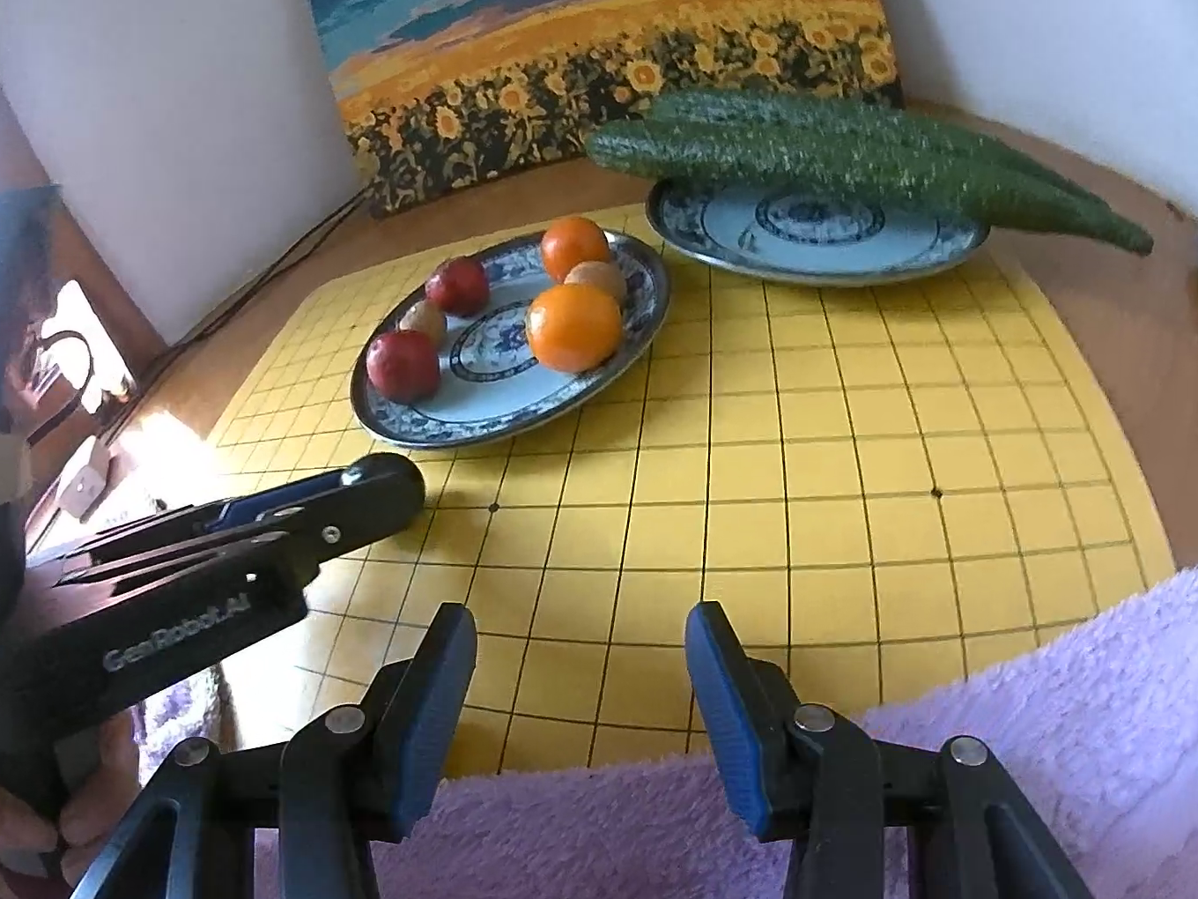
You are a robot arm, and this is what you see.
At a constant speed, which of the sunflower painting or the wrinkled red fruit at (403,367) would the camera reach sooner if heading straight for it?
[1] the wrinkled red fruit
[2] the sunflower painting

[1] the wrinkled red fruit

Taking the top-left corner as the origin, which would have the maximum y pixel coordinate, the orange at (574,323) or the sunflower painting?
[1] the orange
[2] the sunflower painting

[1] the orange

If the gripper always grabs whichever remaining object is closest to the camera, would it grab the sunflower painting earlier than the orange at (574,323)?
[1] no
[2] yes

[1] no

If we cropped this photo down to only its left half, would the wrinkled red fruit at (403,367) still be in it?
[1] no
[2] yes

[2] yes

